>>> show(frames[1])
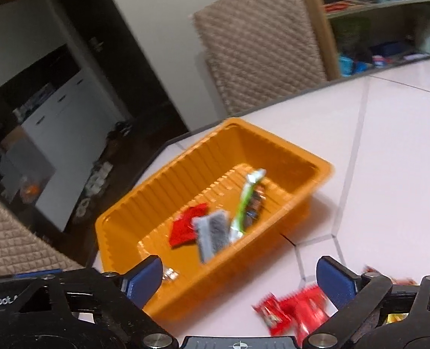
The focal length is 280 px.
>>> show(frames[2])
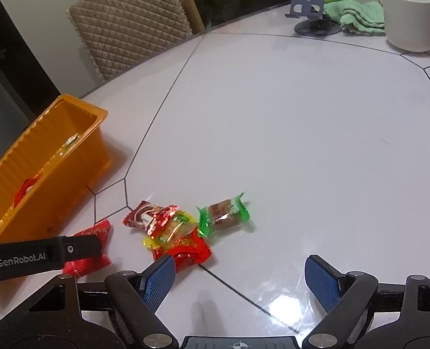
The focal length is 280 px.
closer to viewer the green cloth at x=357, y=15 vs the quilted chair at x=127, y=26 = green cloth
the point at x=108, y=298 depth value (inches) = 3.2
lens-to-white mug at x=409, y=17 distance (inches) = 10.1
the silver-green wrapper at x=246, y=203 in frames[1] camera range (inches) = 13.4
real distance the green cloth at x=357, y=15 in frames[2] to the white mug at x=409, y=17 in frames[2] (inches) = 4.2
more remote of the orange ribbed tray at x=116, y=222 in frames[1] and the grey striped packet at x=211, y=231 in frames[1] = orange ribbed tray
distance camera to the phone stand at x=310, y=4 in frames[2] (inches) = 14.5
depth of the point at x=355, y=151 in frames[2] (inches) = 9.2
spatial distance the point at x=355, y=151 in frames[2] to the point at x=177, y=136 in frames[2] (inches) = 7.9
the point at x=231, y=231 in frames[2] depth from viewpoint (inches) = 8.9
